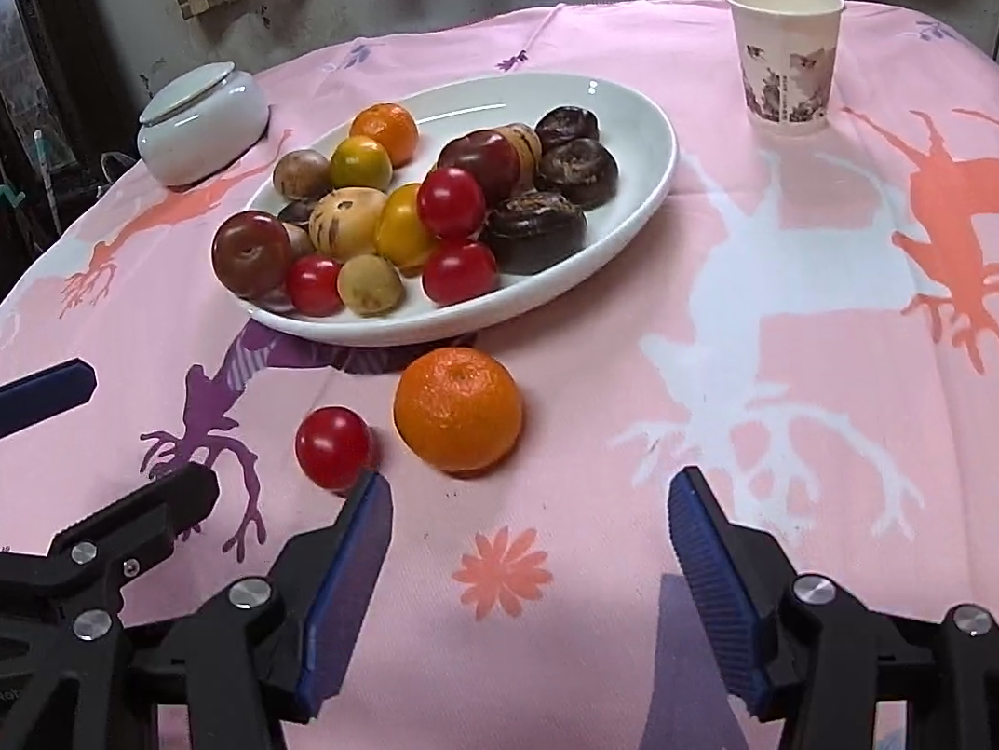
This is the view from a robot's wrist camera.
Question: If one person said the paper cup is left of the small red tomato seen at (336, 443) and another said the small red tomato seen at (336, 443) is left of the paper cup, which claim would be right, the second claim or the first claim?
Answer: the second claim

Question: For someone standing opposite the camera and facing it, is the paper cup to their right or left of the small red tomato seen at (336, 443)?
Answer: left

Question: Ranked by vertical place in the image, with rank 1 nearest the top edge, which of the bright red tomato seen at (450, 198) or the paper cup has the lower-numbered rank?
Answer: the paper cup

